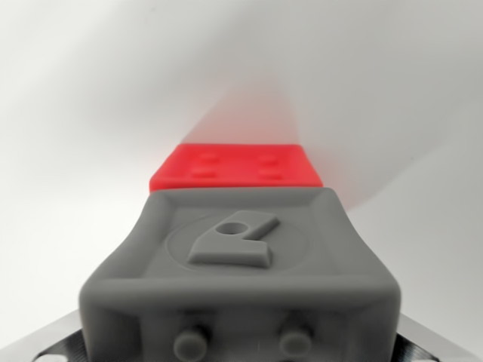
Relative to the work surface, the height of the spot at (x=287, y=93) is 0.0 centimeters.
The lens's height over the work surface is 16.5 centimeters.
